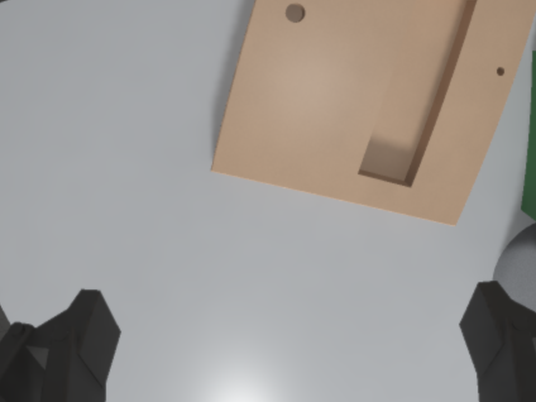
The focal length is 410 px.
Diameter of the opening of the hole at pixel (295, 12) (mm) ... 7
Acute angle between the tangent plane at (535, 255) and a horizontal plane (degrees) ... 84
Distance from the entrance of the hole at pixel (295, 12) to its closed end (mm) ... 8
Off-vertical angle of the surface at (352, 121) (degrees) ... 90
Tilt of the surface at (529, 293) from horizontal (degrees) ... 85
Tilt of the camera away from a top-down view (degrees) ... 24
